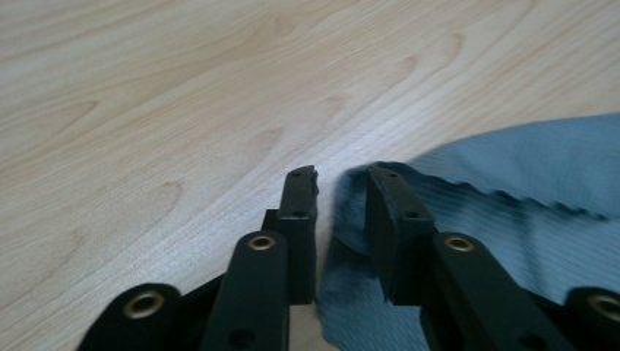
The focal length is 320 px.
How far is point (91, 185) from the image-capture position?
137 millimetres

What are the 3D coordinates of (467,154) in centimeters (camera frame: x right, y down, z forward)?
(6.5, -0.9, 13.2)

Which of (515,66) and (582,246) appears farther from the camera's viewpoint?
(515,66)

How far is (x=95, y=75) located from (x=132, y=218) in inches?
3.31

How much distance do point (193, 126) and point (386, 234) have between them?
0.109 m

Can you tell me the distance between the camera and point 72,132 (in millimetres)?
148

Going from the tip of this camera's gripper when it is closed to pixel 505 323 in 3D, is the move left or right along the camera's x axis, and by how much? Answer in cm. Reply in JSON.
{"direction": "right", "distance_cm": 2.0}

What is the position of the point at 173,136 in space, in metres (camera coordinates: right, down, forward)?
(-0.064, -0.018, 0.148)

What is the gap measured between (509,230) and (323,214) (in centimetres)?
6.8

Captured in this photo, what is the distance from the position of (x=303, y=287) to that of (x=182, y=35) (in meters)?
0.157

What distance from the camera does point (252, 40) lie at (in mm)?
174

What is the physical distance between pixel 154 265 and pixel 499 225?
0.131 meters

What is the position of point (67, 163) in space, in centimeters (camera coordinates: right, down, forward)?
(-10.8, -0.6, 14.1)

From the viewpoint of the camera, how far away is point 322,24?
0.179m

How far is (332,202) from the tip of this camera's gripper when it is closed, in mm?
11

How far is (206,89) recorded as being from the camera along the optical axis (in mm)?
159

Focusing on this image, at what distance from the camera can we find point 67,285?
12.0 cm

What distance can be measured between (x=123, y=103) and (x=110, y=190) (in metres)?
0.047

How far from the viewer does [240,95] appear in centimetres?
15.8

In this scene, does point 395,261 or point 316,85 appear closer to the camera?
point 395,261

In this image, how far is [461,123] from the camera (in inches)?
6.03

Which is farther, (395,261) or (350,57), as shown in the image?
(350,57)

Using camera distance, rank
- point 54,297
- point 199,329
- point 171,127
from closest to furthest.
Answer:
point 199,329
point 54,297
point 171,127

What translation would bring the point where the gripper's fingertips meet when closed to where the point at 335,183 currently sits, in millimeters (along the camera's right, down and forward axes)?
(1, -4, 23)

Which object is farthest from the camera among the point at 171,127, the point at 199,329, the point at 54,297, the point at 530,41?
the point at 530,41

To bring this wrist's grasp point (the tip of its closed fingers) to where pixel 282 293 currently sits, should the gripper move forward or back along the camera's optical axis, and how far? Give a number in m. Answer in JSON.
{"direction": "back", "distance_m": 0.056}

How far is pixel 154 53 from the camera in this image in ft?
0.552
